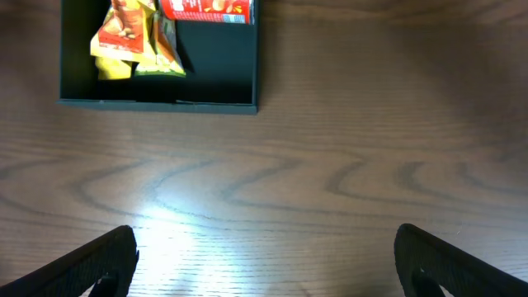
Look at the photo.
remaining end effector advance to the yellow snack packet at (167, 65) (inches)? 9.8 inches or so.
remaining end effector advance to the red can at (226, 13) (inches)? 9.9 inches or so.
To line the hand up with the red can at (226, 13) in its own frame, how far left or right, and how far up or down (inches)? You'd move 1.6 inches left and 3.3 inches up.
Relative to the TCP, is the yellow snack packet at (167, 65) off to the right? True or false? false
